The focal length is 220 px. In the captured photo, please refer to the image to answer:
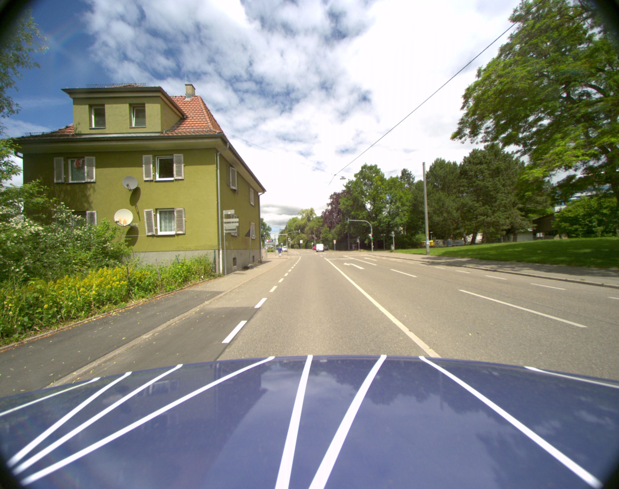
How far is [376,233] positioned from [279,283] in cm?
4289

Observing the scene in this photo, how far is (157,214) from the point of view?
1105 cm

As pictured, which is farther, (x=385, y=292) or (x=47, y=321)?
(x=385, y=292)

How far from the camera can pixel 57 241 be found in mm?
6599

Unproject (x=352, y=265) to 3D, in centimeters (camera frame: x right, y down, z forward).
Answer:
(322, 142, 1691)

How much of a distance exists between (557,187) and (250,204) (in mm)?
21511

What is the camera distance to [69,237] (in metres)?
7.19

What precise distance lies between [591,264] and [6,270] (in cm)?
1989

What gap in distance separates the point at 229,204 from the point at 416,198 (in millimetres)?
34768

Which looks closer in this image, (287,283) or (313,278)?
(287,283)

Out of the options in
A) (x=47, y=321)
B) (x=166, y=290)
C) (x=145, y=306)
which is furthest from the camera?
(x=166, y=290)

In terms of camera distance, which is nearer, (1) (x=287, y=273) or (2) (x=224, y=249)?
(2) (x=224, y=249)

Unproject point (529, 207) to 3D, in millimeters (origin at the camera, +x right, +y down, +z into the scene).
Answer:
(38366, -6974, 38174)

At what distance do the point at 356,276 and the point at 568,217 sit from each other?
96.5ft

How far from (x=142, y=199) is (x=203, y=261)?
4.57 meters

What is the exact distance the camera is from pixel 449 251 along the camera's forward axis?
80.5 ft

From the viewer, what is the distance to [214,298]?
726 centimetres

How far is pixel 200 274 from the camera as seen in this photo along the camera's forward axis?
31.4 ft

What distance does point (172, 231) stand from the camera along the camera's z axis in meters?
11.2

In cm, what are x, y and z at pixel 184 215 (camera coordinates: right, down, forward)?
(-631, -155, 1082)

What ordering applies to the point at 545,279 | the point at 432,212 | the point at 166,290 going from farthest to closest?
the point at 432,212, the point at 545,279, the point at 166,290

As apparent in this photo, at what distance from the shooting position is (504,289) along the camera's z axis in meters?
7.38

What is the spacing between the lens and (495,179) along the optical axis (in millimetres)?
34475
